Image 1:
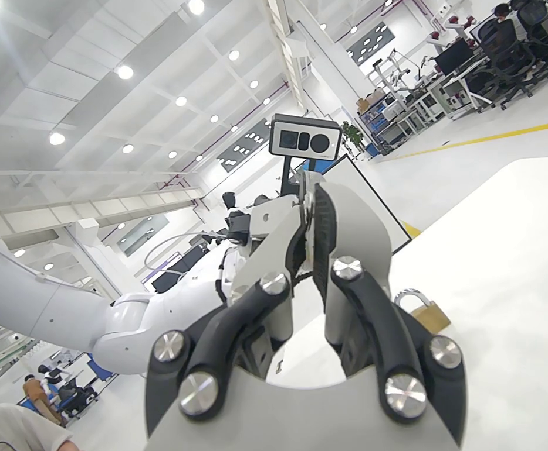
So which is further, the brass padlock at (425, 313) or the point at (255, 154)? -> the point at (255, 154)
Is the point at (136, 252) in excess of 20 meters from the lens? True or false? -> false
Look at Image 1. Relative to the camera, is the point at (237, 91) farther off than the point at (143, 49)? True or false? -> true
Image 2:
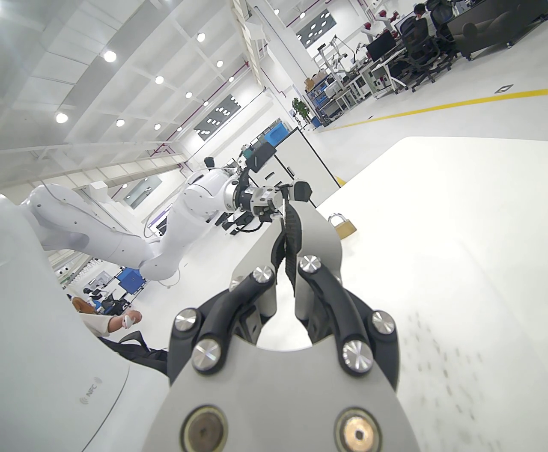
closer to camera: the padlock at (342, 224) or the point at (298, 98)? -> the padlock at (342, 224)
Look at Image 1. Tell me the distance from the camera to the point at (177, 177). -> 7.07 meters
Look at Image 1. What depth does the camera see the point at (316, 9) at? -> 5.27 meters
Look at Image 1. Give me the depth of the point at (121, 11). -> 2.93 meters
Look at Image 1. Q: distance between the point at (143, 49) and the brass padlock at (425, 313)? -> 4.64 meters
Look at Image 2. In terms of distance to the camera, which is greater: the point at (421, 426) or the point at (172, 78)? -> the point at (172, 78)
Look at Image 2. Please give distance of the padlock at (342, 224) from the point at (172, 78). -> 6.15 meters
